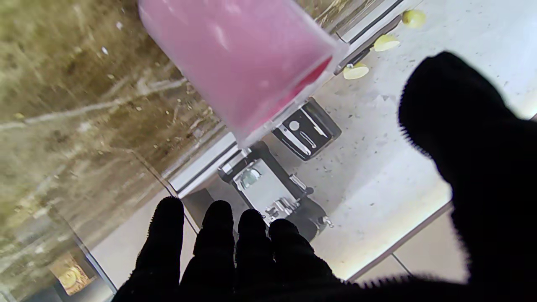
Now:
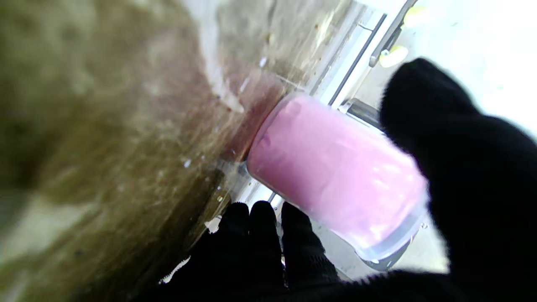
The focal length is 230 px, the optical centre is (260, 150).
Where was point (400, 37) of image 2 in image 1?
[366, 57]
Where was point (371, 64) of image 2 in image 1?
[335, 72]
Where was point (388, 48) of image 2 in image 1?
[354, 63]
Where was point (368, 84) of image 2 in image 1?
[329, 89]
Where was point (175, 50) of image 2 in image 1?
out of view
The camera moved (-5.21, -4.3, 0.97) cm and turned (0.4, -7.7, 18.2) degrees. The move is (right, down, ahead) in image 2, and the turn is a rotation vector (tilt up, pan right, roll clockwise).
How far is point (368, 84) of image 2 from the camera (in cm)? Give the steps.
Match in image 1: (329, 89)
Lens distortion: small
Corrected for the turn = (329, 89) rotated by (-0.4, 7.7, -18.2) degrees = (340, 64)
Shift in x = 340 - 368 = -28 px
Pixels from centre = 340 - 260 = 80 px
Depth = (focal length * move right - pixels from centre * move ahead) / shift = (230 * (-5.21) - 80 * 0.97) / (-28) = (-1198.3 - 77.6) / (-28) = -1275.9 / (-28) = 45.6 cm
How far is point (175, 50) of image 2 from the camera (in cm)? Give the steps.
Match in image 1: out of view, so can't triangulate
Depth by eye ~ 3.9 cm
